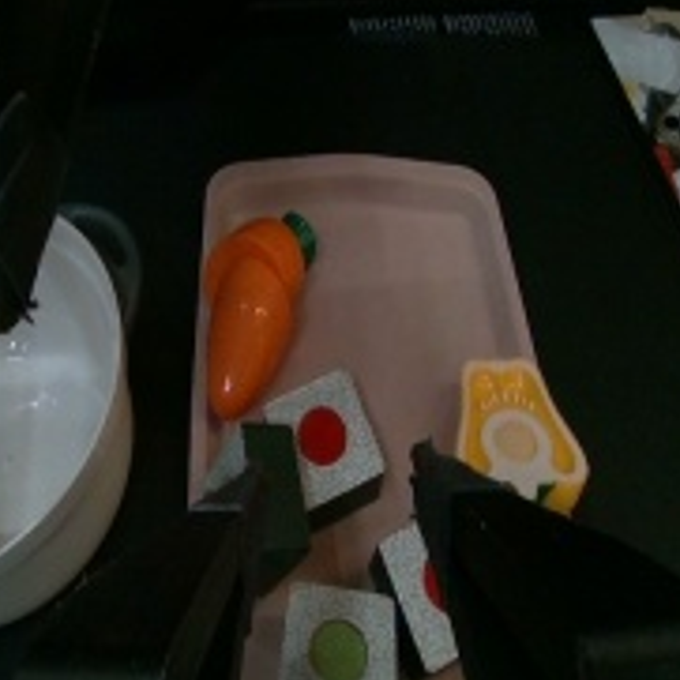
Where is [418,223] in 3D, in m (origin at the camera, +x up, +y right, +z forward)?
(0.048, 0.043, 0.330)

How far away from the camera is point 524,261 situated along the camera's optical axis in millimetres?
328

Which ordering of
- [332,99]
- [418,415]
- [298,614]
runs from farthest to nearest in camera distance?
[332,99] → [418,415] → [298,614]

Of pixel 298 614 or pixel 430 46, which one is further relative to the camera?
pixel 430 46

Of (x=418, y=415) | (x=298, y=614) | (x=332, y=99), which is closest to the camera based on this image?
(x=298, y=614)

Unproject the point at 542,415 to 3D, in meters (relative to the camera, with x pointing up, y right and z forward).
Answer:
(-0.024, 0.084, 0.247)

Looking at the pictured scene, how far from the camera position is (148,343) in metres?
0.28

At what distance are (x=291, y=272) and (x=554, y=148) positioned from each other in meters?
0.19

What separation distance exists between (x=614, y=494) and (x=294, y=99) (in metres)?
0.25

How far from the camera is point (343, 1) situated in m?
0.43

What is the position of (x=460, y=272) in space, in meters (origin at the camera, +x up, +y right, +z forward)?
(0.026, 0.062, 0.314)

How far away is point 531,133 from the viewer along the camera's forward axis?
0.38 m

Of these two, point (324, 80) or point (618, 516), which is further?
point (324, 80)

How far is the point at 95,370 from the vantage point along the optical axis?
25.6cm

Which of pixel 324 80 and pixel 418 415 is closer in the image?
pixel 418 415

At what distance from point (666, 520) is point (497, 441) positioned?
0.09 metres

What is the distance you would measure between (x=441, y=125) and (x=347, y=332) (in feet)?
0.46

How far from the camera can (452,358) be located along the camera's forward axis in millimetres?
289

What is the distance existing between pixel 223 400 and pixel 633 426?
0.628 feet

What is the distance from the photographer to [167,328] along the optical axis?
0.29 m

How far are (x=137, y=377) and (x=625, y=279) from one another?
257 mm

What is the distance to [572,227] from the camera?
1.125 ft

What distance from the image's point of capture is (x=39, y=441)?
0.819 feet
